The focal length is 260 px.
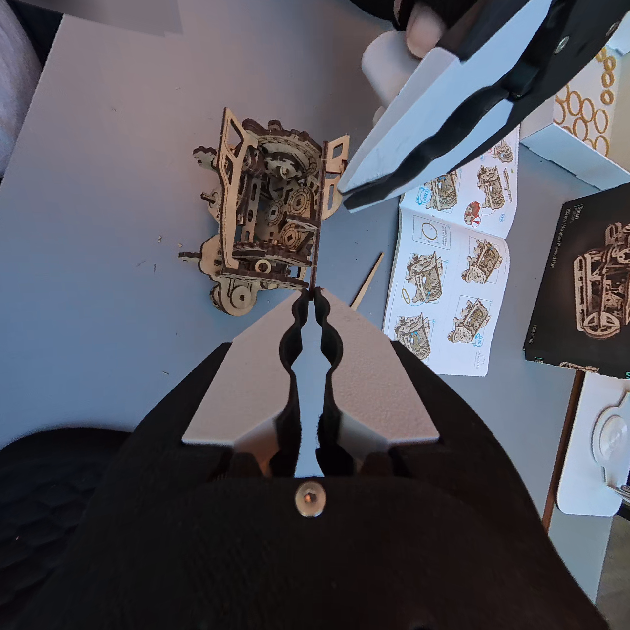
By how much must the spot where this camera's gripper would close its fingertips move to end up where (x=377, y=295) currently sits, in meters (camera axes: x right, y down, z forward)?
(0.059, -0.005, 0.087)

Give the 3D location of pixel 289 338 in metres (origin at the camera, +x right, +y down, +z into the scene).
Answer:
(-0.010, 0.009, 0.100)

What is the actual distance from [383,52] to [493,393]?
32.2 cm

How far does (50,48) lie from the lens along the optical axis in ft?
0.529

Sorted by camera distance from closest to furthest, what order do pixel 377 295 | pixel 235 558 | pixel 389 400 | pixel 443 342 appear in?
pixel 235 558 → pixel 389 400 → pixel 377 295 → pixel 443 342

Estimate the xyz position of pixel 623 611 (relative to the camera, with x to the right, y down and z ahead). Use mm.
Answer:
(2411, 2316, 2062)

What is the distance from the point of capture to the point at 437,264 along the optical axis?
0.827 feet

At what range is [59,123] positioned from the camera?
157 millimetres

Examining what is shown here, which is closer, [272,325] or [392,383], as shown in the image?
[392,383]

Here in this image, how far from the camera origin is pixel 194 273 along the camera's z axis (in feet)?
0.611

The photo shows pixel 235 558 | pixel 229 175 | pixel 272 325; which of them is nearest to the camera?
pixel 235 558

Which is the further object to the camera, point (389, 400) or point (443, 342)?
point (443, 342)

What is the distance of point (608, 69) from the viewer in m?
0.339

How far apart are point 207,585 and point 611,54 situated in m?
0.625

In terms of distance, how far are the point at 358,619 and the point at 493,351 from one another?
1.053 ft

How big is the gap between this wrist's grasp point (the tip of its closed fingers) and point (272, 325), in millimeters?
54

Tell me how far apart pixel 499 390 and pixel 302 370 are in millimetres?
239

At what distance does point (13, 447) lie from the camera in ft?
0.489

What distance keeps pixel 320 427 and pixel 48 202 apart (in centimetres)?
23.9

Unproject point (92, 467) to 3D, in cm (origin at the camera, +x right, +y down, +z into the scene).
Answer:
(-13.0, 8.9, 15.5)

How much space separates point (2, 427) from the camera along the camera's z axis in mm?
154

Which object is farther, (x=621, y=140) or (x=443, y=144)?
(x=621, y=140)

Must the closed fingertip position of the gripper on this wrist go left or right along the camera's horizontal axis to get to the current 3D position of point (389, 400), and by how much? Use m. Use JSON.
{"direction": "right", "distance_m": 0.023}

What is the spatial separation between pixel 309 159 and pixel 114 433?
206 millimetres

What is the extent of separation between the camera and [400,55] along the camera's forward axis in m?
0.127

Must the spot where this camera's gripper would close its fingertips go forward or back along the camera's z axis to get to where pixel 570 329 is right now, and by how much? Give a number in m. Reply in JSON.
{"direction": "forward", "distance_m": 0.122}

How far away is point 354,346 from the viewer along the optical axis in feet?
0.307
